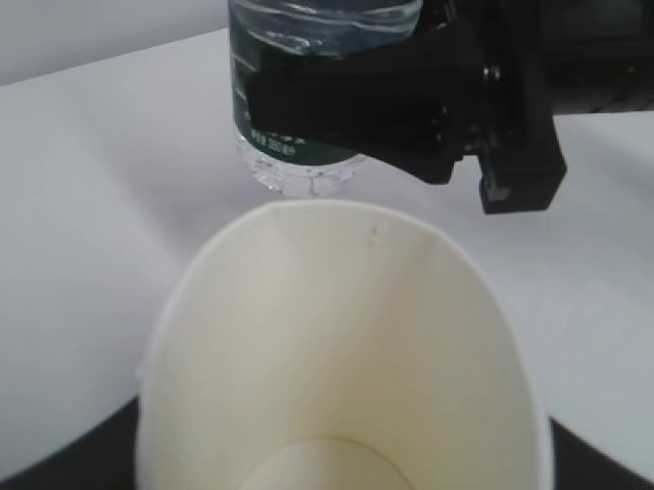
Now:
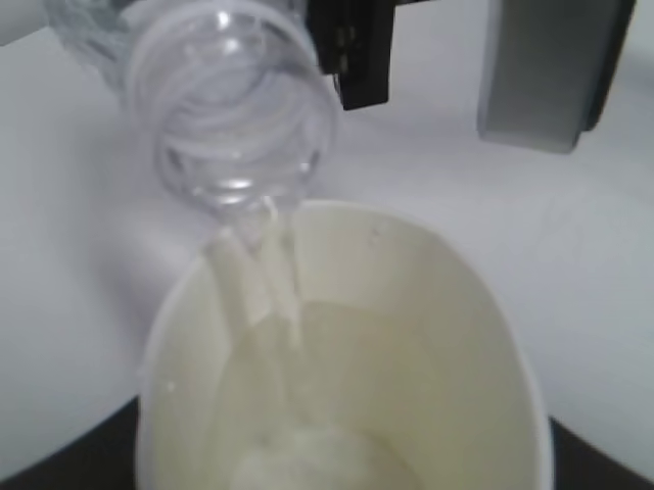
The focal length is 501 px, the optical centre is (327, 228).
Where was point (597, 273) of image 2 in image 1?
[612, 387]
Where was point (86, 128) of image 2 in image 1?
[142, 157]
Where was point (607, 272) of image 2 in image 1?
[622, 388]
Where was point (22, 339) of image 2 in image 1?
[50, 354]
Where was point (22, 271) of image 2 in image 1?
[61, 285]
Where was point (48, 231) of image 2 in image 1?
[92, 251]
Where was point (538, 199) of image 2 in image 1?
[561, 303]
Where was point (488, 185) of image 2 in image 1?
[515, 280]
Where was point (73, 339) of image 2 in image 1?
[98, 362]
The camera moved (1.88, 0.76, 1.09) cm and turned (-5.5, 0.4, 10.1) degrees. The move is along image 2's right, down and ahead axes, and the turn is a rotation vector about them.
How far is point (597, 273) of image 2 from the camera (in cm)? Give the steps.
Same point in image 1: (612, 387)
Lens distortion: small
Without the rotation = (612, 387) rotated by (5.5, -0.4, -10.1) degrees = (620, 285)
Shift in x = 620 - 597 = 23 px
Pixels from centre = 620 - 327 = 293 px
Depth = (focal length * move right - pixels from centre * move ahead) / shift = (501 * 1.88 - 293 * 1.09) / 23 = (941.88 - 319.37) / 23 = 622.51 / 23 = 27.1 cm
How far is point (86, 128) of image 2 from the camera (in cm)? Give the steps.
Same point in image 1: (142, 157)
Lens distortion: small
Without the rotation = (142, 157) rotated by (5.5, -0.4, -10.1) degrees = (121, 142)
Shift in x = 121 - 86 = 35 px
Pixels from centre = 121 - 327 = -206 px
Depth = (focal length * move right - pixels from centre * move ahead) / shift = (501 * 1.88 - (-206) * 1.09) / 35 = (941.88 - (-224.54)) / 35 = 1166.42 / 35 = 33.3 cm
